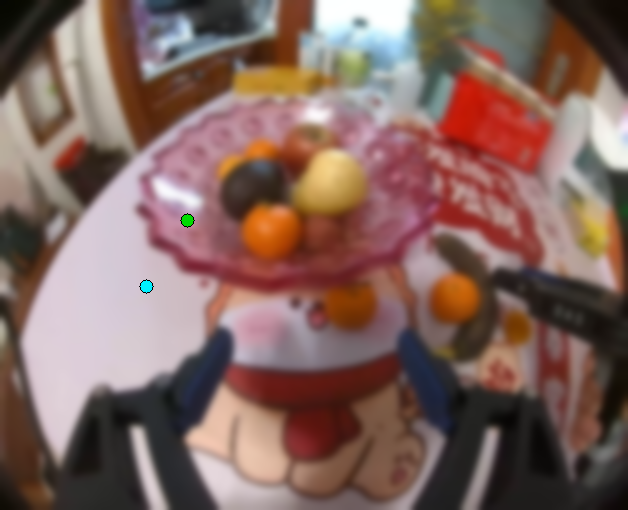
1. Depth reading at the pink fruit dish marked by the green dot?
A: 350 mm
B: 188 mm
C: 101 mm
B
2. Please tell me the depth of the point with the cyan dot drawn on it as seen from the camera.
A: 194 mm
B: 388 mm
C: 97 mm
A
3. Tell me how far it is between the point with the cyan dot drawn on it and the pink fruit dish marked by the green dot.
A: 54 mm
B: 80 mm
B
